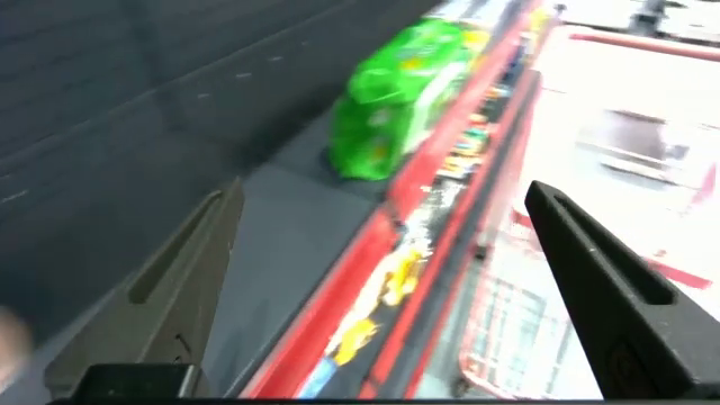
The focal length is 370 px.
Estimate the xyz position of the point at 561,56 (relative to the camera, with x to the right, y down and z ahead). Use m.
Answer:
(0.500, -0.364, 0.894)

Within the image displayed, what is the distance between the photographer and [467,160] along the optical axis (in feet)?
3.47

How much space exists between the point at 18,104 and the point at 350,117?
0.32 m

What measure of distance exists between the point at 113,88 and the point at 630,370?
0.51m

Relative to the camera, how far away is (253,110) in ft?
1.70

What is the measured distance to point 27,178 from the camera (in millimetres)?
378

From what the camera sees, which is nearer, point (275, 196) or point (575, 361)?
point (275, 196)

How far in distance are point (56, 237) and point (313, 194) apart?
253 millimetres

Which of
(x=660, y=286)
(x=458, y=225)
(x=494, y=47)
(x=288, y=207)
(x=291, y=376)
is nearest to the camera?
(x=660, y=286)

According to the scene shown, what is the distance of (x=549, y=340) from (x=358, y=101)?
120.4 centimetres

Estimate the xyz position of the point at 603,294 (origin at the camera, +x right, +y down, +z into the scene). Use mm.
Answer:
(60, 22, 89)

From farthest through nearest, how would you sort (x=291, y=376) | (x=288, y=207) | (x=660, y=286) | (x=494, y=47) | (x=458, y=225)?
(x=458, y=225) → (x=494, y=47) → (x=288, y=207) → (x=291, y=376) → (x=660, y=286)

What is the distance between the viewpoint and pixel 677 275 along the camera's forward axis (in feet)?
1.87

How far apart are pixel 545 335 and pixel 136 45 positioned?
1.33 metres

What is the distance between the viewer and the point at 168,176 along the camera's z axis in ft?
1.38

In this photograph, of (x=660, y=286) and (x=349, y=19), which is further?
(x=349, y=19)

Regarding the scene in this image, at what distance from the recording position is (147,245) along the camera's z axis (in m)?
0.35

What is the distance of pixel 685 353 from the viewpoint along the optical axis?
0.07 meters

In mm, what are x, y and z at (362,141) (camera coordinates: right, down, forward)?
(6, -64, 364)

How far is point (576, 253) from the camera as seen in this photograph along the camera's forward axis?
0.331 ft

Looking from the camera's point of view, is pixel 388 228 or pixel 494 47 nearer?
pixel 388 228

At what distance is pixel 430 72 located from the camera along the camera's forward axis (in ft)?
1.17

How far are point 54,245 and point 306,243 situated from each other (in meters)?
0.24
